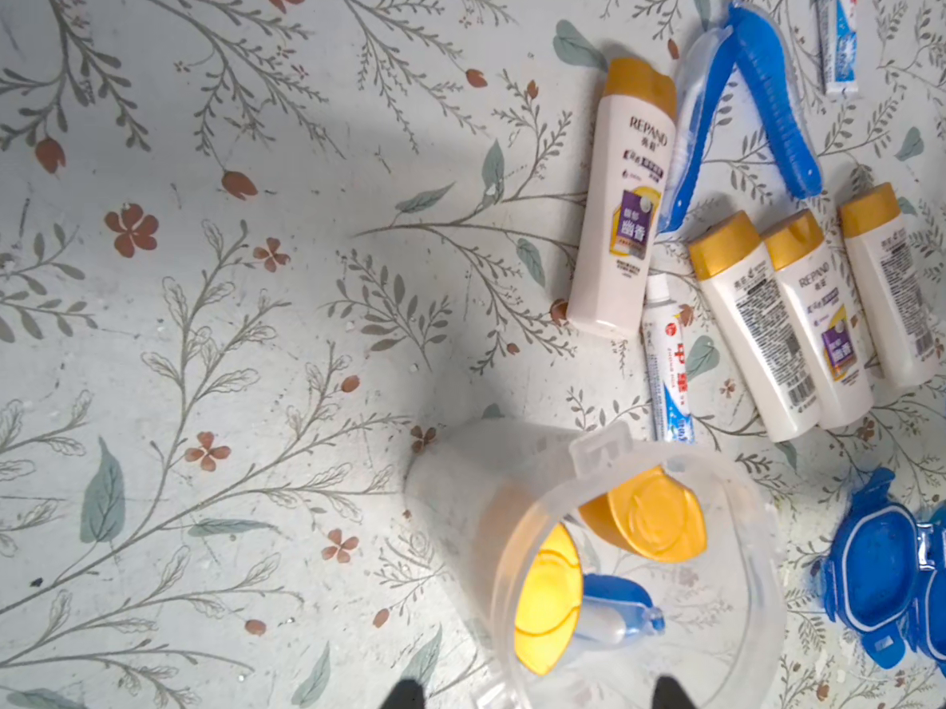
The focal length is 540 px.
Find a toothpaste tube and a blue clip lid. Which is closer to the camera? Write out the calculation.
Toothpaste tube: at (832, 36), depth ~ 31.4 cm
Blue clip lid: at (869, 572), depth ~ 36.6 cm
Depths: 31.4 < 36.6
Closer to the camera: toothpaste tube
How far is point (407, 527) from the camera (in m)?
0.237
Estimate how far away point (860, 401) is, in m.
0.319
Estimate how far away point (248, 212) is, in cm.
20.6
